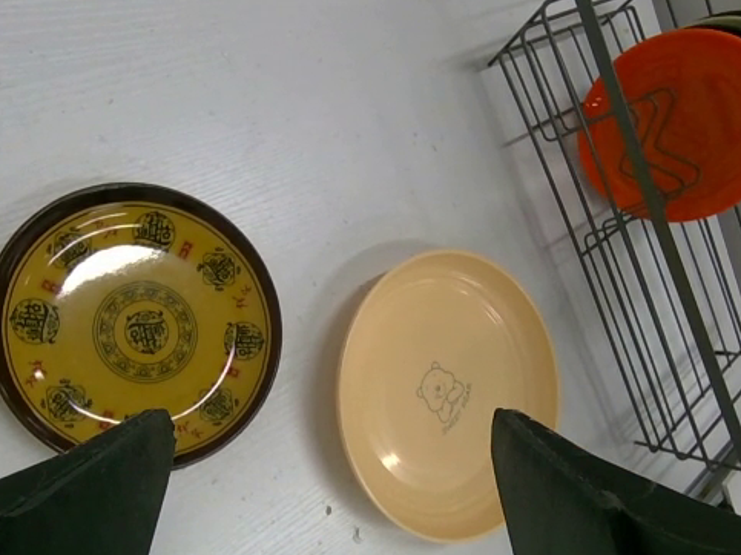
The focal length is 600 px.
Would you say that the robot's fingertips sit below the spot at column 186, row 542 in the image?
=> no
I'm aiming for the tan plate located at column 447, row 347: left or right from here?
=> right
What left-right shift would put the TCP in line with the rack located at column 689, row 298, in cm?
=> right by 24.6
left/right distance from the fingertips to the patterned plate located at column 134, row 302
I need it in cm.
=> left by 10.9
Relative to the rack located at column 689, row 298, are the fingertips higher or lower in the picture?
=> lower
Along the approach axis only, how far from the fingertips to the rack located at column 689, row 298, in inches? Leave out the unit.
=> 8.5
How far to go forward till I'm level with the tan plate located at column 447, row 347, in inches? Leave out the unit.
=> 7.7
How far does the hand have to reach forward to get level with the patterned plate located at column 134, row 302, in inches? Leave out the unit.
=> 5.6
